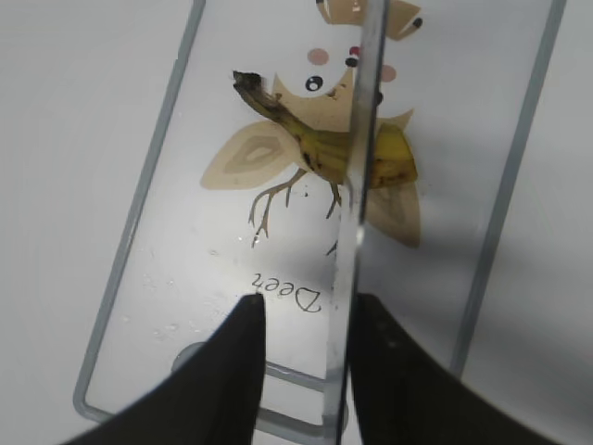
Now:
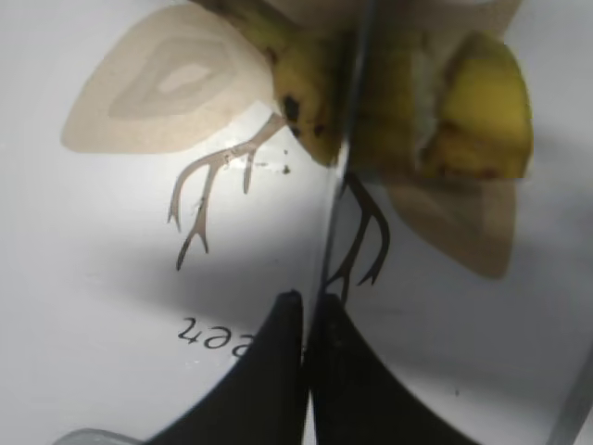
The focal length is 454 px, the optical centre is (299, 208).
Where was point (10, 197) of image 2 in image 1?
[173, 212]
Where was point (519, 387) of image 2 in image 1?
[436, 311]
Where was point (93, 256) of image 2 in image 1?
[210, 241]
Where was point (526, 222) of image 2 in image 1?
[426, 217]
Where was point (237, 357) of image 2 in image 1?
[283, 296]
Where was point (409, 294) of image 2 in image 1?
[371, 257]
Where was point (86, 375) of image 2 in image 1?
[201, 309]
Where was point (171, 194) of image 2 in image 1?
[250, 208]
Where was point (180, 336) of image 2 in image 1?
[252, 284]
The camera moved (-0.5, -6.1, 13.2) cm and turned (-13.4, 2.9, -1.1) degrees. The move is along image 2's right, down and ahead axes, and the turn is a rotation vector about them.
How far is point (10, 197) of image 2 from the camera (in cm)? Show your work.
In image 1: (173, 212)
Lens distortion: small
Without the rotation = (173, 212) rotated by (13.4, -2.9, 1.1) degrees = (145, 100)
Parallax in x = 145 − 10 = 135 px
Pixels from centre = 145 − 299 = -154 px
Depth = (focal length × move right − pixels from centre × move ahead) / parallax = (454 × (-0.5) − (-154) × 13.2) / 135 = (-227 − (-2032.8)) / 135 = 1805.8 / 135 = 13.4 cm
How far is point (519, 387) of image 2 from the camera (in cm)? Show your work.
In image 1: (436, 311)
Lens distortion: small
Without the rotation = (436, 311) rotated by (13.4, -2.9, 1.1) degrees = (407, 205)
Parallax in y = 205 − 387 = -182 px
Pixels from centre = 205 − 208 = -3 px
Depth = (focal length × move down − pixels from centre × move ahead) / parallax = (454 × (-6.1) − (-3) × 13.2) / (-182) = (-2769.4 − (-39.6)) / (-182) = -2729.8 / (-182) = 15.0 cm
